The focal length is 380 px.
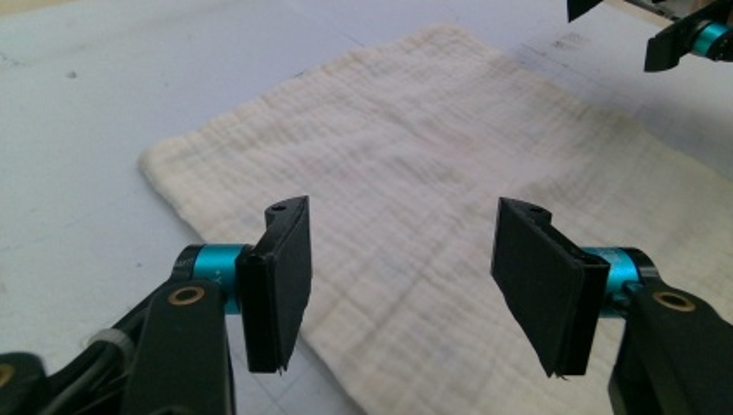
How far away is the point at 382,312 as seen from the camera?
17.2cm

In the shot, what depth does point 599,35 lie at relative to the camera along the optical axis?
1.295 ft

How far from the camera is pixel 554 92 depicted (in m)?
0.312

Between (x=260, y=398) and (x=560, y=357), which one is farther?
(x=260, y=398)

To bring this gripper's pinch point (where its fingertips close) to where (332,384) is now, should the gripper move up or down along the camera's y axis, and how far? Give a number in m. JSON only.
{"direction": "down", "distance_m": 0.064}

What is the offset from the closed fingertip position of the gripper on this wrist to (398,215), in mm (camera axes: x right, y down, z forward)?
(8, -3, 95)

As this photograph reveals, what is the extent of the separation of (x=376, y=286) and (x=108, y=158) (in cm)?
16.2

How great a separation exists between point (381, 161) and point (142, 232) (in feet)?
0.440

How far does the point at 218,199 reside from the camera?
198 millimetres

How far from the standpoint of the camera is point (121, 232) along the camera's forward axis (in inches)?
7.00

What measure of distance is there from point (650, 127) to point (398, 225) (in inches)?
9.59

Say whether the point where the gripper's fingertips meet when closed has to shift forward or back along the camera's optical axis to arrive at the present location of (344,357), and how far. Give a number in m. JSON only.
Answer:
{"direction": "forward", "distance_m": 0.044}

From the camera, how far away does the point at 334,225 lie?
0.650 ft

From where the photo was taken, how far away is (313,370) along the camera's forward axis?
15.3cm

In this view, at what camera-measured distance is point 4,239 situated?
0.168 m

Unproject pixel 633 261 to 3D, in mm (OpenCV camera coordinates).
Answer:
(55, 11, 77)

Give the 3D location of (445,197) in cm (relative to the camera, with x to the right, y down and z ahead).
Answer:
(4.6, -0.6, 22.1)

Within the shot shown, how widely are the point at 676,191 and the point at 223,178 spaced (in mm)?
295

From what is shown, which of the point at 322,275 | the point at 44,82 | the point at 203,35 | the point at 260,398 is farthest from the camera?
the point at 203,35

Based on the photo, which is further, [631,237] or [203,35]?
[203,35]

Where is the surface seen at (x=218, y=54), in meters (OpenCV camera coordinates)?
(-0.110, -0.114, 0.278)

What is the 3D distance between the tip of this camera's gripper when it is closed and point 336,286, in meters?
0.074

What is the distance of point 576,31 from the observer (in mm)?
391

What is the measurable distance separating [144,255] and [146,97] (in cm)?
12.0

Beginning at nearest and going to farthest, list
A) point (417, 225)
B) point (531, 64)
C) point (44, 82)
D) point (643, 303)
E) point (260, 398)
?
point (643, 303)
point (260, 398)
point (417, 225)
point (44, 82)
point (531, 64)

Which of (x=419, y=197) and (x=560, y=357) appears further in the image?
(x=419, y=197)

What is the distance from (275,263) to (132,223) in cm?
14.5
